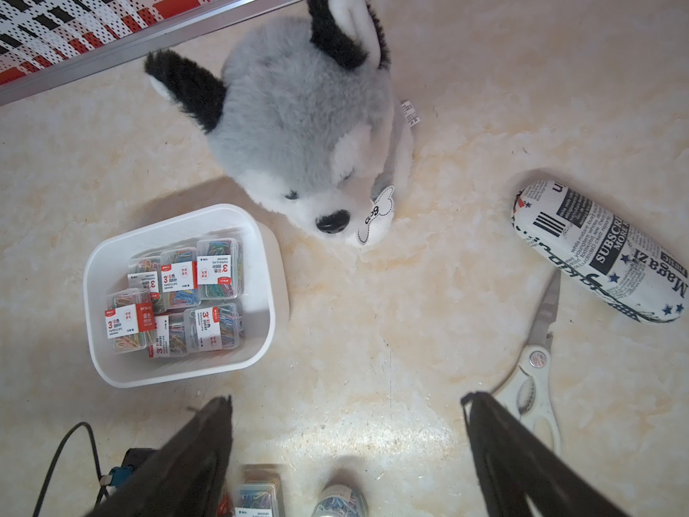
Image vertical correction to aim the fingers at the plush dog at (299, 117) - up
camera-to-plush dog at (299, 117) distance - 13.8 cm
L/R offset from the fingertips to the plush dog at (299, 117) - left 2.4 cm
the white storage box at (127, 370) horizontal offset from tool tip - left 27.1 cm
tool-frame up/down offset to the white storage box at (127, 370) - down 18.8 cm
